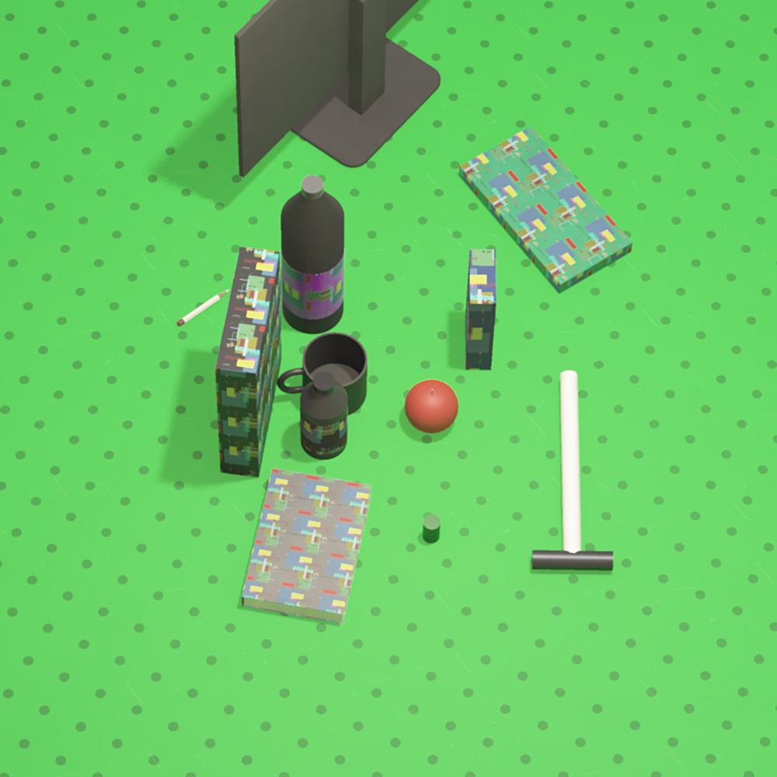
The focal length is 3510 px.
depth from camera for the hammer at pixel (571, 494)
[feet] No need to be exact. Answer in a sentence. The range from the camera to the hammer at pixel (571, 494) is 16 feet.
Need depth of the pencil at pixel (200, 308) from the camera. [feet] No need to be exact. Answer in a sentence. The pencil at pixel (200, 308) has a depth from the camera of 16 feet.
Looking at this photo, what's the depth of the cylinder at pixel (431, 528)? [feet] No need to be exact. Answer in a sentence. The cylinder at pixel (431, 528) is at a depth of 16 feet.
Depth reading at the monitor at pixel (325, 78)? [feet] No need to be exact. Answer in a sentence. The monitor at pixel (325, 78) lies at roughly 17 feet from the camera.
